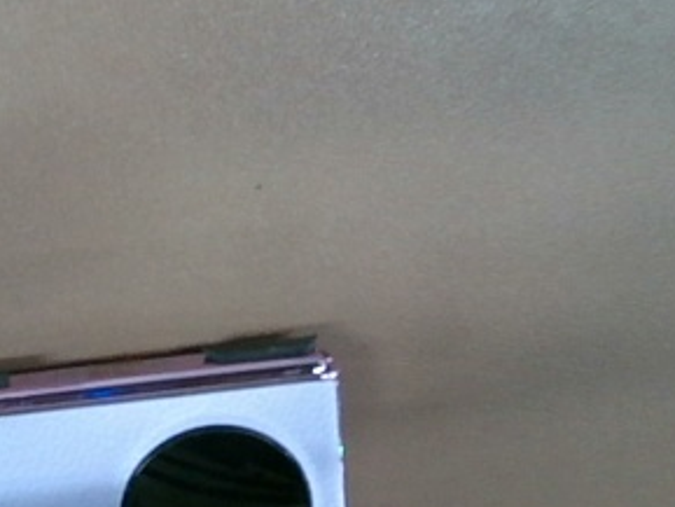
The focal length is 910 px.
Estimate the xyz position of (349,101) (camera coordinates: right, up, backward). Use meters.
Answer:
(0.002, 0.026, -0.157)

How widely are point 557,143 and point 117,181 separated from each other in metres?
0.078

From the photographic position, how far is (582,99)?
0.167 metres

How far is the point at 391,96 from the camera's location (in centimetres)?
15.9

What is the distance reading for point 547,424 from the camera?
179 mm

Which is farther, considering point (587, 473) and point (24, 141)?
point (587, 473)

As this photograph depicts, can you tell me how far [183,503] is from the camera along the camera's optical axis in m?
0.149

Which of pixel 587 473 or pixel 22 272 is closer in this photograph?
pixel 22 272

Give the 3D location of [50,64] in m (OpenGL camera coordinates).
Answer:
(-0.047, 0.031, -0.143)

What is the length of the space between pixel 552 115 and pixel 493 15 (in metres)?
0.021

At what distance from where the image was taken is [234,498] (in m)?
0.151

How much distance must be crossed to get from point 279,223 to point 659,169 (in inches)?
2.75

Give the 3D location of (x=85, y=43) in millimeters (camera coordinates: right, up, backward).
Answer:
(-41, 35, -144)

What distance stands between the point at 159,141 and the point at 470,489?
0.291ft

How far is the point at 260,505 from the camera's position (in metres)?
0.153

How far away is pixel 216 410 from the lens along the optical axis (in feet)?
0.486

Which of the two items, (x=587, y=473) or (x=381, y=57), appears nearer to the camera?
(x=381, y=57)

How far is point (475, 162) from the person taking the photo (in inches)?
6.48

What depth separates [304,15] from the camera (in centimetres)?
15.2

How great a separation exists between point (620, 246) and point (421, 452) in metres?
0.052

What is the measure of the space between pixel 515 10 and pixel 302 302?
0.062 metres
